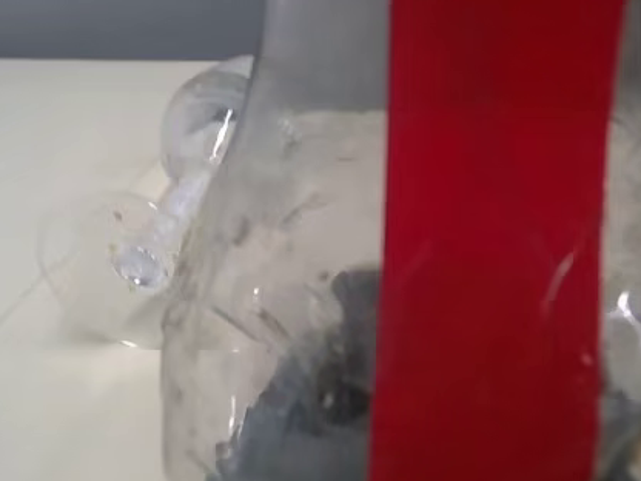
**Question:** The bottle at (476, 370) is how far from the camera (cm)? Leave out the unit.
**Answer:** 7.8

**Question:** Distance between the spot at (424, 373) and the spot at (384, 386) please
Report lengths in cm. Leave out the unit.
**Answer:** 0.6

**Question:** Looking at this photo, would you say the spot at (238, 420) is nearer to the camera than the spot at (384, 386)? Reply YES or NO.
**Answer:** NO

**Question:** Compare the depth of the spot at (459, 211) and the spot at (583, 437); which is closer to the camera?
**Answer:** spot at (583, 437)

